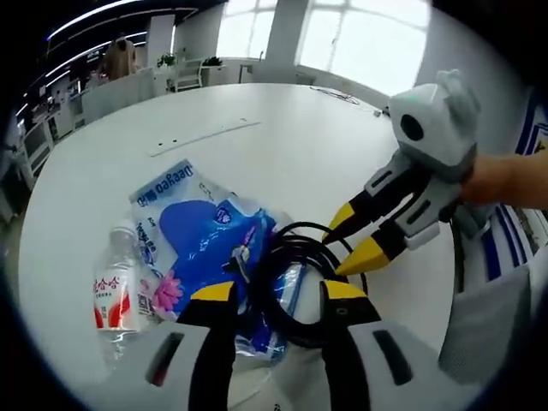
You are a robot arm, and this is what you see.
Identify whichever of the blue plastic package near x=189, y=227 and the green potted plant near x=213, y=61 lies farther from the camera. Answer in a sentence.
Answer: I think the green potted plant.
